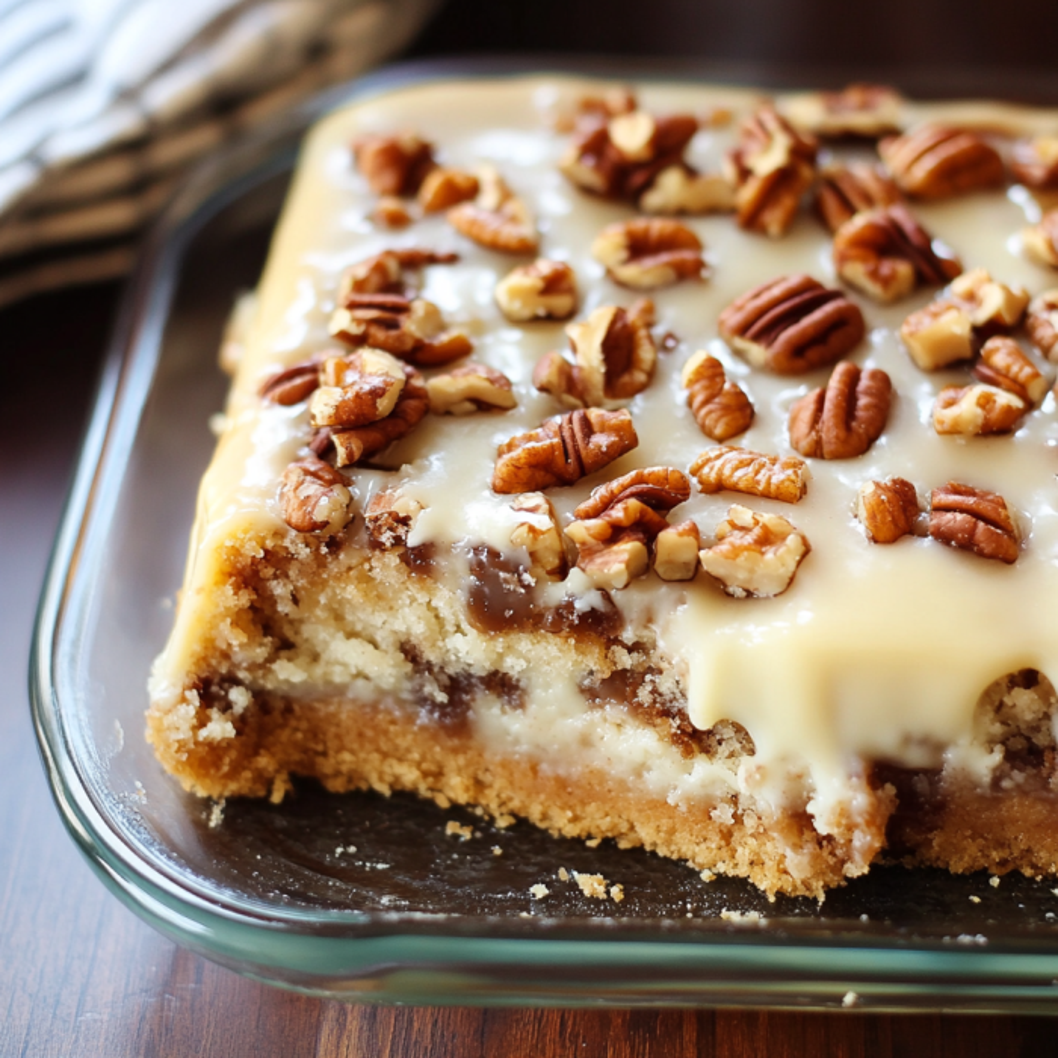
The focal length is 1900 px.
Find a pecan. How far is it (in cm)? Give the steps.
Location: (792, 325)
Endpoints: (718, 325), (863, 325)
Size in pixels = 863 - 718 = 145 px
True size ≈ 2.6 cm
Distance from the camera = focal length × true size / size in pixels = 1900 × 2.6 / 145 = 34.1 cm
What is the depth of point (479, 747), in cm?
33.7
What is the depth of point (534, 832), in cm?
33.8
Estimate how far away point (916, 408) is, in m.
0.329
